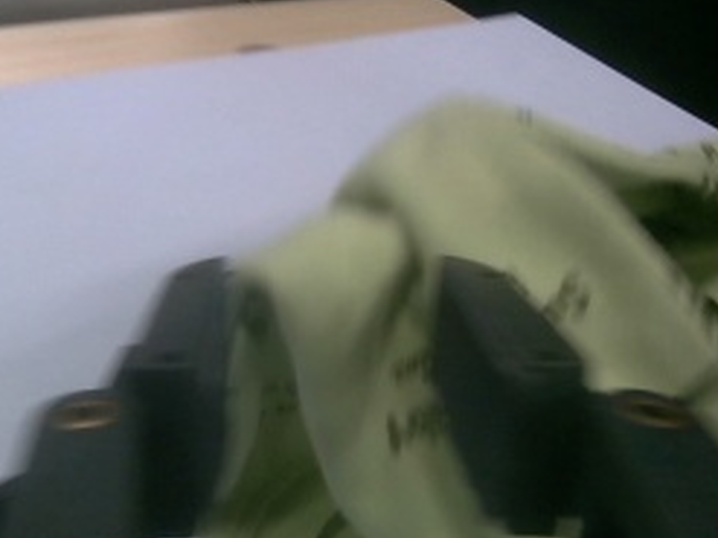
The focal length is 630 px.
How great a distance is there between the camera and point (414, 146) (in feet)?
0.505

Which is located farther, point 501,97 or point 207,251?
point 501,97

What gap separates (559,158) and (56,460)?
12.4cm

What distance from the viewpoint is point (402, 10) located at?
536mm

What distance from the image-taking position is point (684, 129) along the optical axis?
0.442 m

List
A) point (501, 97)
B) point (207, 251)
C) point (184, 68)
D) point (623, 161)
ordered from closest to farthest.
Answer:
point (623, 161) < point (207, 251) < point (184, 68) < point (501, 97)

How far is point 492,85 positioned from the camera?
16.55 inches

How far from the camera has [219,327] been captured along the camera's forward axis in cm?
8.4

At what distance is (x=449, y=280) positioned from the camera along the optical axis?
0.099 m

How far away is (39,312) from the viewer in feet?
0.670

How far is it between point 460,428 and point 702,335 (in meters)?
0.066

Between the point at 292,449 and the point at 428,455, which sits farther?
the point at 292,449

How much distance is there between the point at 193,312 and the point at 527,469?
0.048 metres

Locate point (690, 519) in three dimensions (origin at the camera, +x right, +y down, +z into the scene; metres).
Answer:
(0.028, 0.021, 0.058)

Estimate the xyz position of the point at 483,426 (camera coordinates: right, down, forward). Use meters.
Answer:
(0.015, 0.020, 0.082)

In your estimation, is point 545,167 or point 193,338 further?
point 545,167

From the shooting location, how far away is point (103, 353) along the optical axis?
200 mm

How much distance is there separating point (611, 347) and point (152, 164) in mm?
215

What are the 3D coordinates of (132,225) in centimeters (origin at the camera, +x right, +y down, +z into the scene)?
(-9.2, -1.8, 24.6)

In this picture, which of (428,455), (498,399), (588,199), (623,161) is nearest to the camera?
(498,399)

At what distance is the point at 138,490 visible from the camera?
58 mm

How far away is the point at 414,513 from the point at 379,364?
0.087ft

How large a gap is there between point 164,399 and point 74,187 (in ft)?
0.693
